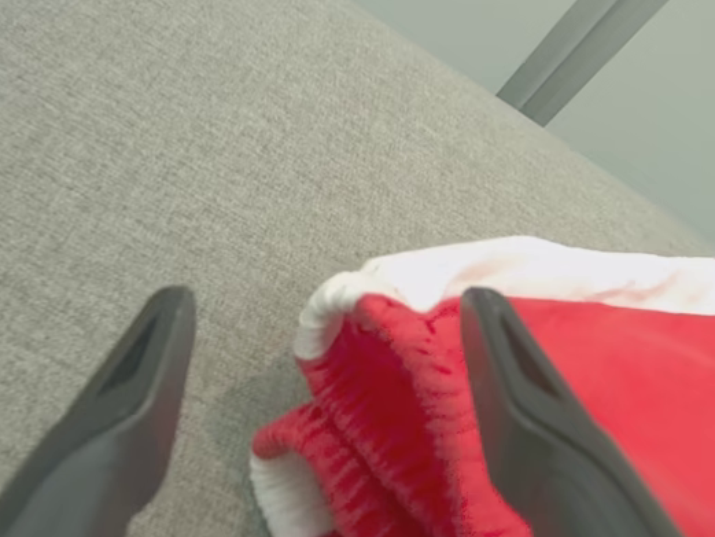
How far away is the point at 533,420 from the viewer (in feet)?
0.264

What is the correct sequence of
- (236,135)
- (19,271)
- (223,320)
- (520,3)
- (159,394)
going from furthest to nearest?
(520,3), (236,135), (223,320), (19,271), (159,394)

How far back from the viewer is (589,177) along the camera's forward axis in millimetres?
357

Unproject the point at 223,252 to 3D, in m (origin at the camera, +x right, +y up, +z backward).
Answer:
(-0.034, 0.004, -0.172)

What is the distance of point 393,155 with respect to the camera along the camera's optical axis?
25.0 centimetres

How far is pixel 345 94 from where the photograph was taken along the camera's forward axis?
0.860 ft

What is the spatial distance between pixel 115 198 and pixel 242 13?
0.129 meters

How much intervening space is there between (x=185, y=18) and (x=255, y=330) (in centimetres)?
13.1

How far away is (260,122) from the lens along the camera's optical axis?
21.7 cm

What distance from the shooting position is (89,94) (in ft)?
0.598

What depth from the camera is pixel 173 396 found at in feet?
0.285

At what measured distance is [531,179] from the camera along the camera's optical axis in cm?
30.9

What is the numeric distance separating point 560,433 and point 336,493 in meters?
0.064

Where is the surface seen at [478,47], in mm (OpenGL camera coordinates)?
(121, 222, -682)

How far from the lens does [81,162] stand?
0.541 ft

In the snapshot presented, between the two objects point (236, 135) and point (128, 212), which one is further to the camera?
point (236, 135)

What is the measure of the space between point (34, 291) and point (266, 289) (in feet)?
0.188

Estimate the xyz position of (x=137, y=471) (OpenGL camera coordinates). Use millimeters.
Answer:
(-26, -24, -77)

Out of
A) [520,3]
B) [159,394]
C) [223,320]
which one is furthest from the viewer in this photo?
[520,3]

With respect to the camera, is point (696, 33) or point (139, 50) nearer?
point (139, 50)

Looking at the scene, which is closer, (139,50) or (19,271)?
(19,271)

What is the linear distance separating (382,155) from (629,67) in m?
0.543
